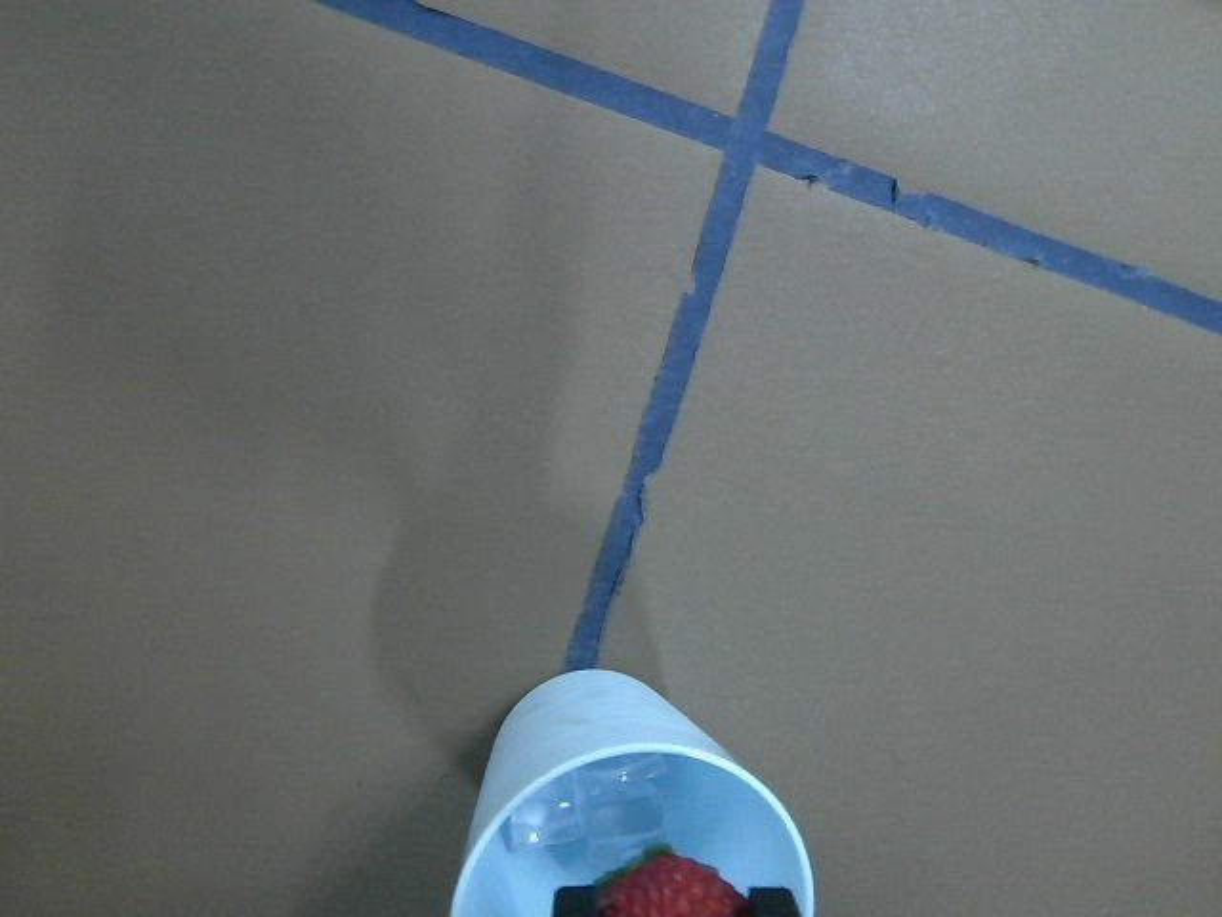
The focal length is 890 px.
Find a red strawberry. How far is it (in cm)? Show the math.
Position in the image: (669, 887)
Opposite edges: (606, 883), (728, 883)
Apparent span = 728 - 606 = 122 px
True span ≈ 2.1 cm
Distance from the camera = focal length * true span / apparent span = 890 * 2.1 / 122 = 15.3 cm
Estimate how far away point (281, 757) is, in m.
0.25
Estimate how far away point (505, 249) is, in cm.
25.2
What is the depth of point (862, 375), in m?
0.27
